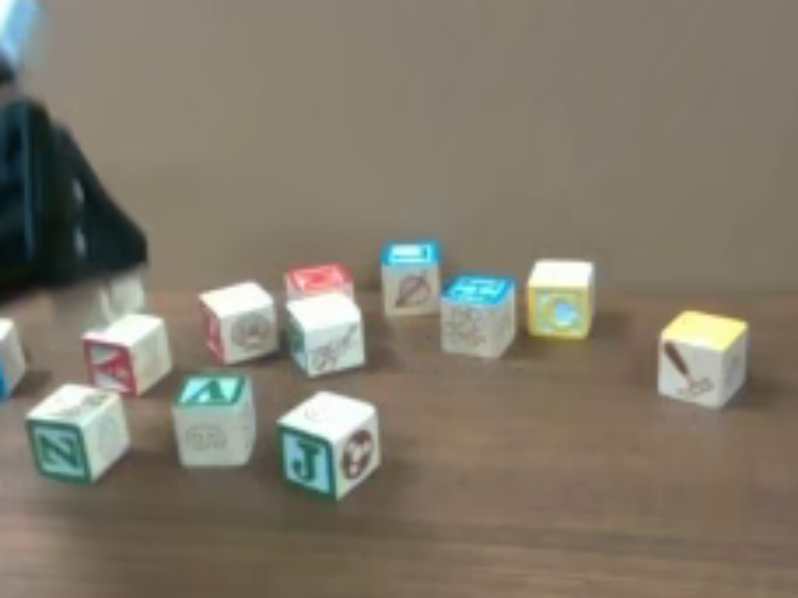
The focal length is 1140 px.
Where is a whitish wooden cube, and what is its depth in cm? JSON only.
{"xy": [327, 435], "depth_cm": 45.5}
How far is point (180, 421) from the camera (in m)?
0.490
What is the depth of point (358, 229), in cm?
64.2
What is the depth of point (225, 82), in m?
0.618
